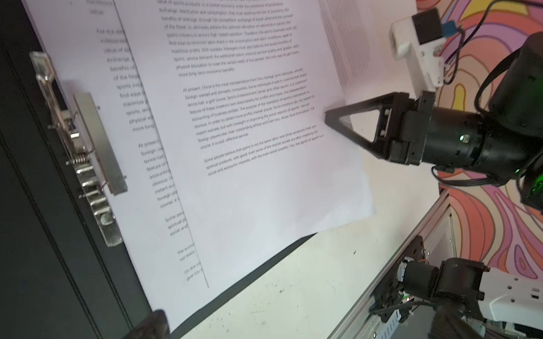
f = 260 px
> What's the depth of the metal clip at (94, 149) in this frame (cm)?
20
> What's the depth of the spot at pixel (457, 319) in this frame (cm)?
8
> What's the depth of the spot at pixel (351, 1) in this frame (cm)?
41
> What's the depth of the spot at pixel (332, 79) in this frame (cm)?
38
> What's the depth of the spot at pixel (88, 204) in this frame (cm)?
21
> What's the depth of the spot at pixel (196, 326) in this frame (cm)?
26
